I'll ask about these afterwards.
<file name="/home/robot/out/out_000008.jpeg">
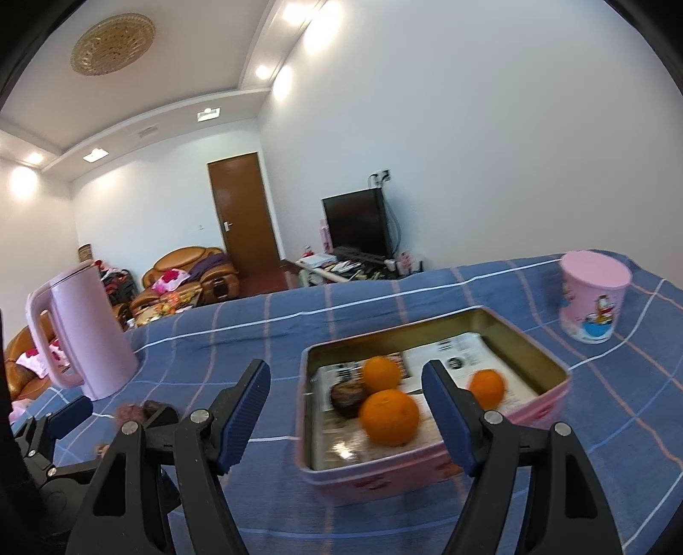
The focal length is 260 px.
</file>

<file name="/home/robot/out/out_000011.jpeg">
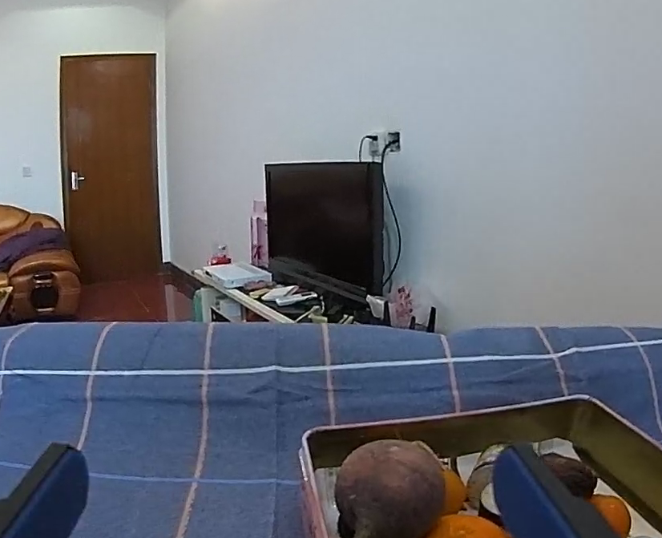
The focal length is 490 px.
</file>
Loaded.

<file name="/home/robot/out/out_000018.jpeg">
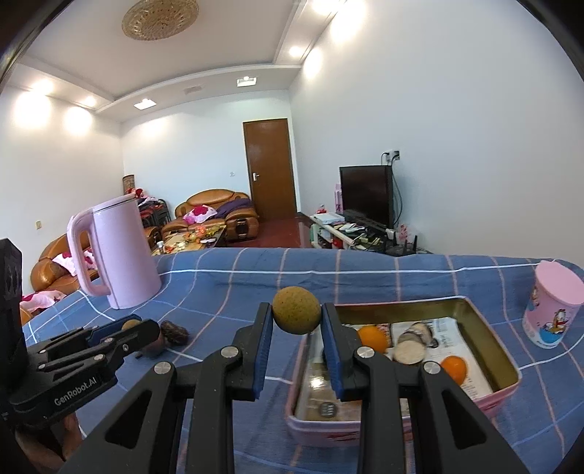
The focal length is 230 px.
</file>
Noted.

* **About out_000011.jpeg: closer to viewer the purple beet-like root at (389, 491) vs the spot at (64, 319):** the purple beet-like root at (389, 491)
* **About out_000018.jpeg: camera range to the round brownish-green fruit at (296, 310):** 0.4 ft
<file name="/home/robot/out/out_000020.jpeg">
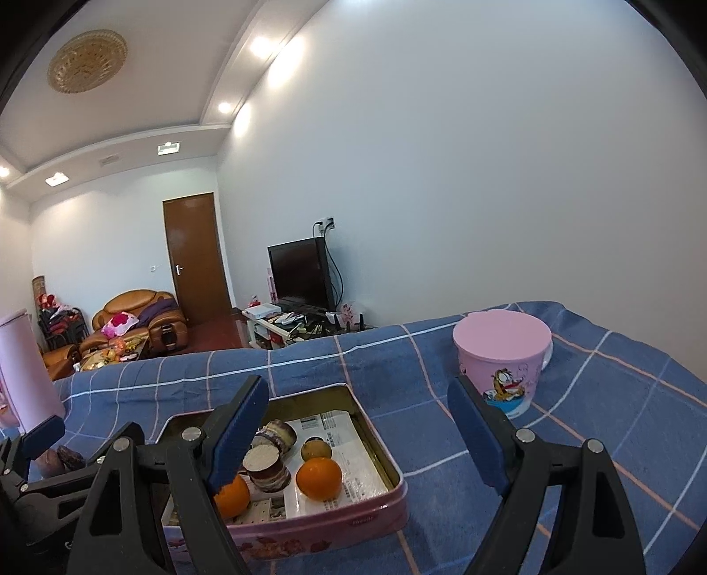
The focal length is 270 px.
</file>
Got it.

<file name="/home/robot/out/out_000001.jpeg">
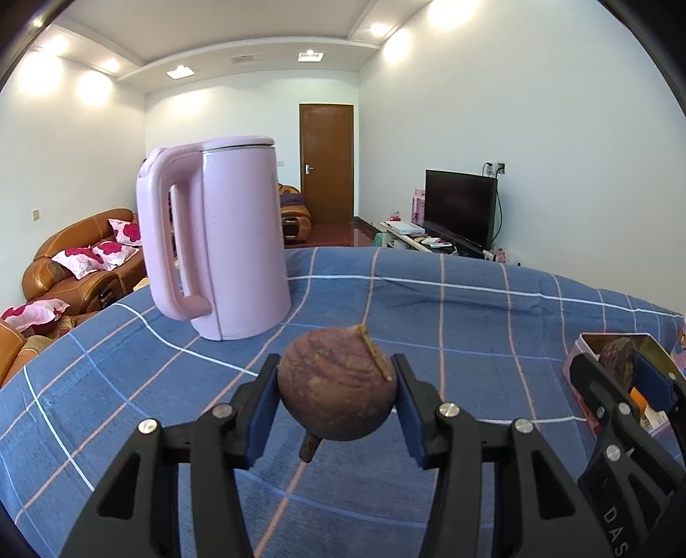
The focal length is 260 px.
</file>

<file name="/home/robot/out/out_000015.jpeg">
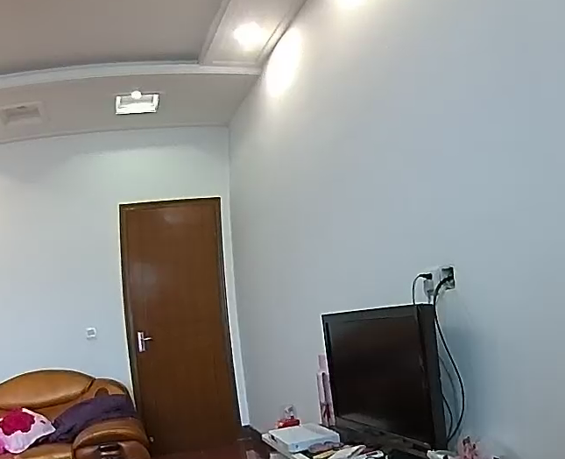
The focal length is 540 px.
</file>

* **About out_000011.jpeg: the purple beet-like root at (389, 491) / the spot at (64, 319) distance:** 10.8 ft
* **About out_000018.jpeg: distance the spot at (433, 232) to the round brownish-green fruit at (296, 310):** 4.6 ft
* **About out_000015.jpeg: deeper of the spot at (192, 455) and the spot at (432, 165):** the spot at (192, 455)
